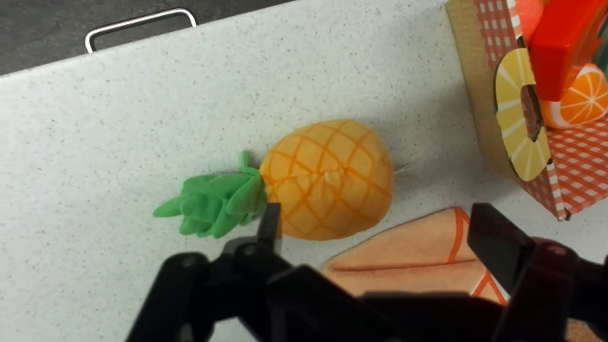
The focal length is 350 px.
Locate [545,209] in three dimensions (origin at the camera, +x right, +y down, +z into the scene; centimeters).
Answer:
(24.7, 3.9, 35.9)

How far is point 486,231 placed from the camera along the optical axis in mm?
143

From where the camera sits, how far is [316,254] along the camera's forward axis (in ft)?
1.031

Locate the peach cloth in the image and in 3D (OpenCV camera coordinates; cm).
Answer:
(403,247), at (9.1, 7.1, 32.2)

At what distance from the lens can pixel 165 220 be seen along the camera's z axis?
27.8 cm

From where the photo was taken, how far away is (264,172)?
0.801 feet

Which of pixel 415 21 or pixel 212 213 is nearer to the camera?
pixel 212 213

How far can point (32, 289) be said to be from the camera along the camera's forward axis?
0.881 feet

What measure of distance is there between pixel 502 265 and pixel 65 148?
27.7 centimetres

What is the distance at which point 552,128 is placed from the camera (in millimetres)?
314

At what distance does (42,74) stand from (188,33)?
100 millimetres

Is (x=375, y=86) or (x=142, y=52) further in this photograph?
(x=375, y=86)

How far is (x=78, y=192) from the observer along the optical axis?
0.259 m

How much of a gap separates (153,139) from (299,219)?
0.127m

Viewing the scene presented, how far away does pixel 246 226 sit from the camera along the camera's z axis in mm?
293

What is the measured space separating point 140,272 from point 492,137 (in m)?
0.309

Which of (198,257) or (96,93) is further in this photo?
(96,93)

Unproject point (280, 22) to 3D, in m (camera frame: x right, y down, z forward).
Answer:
(-0.019, -0.111, 0.259)
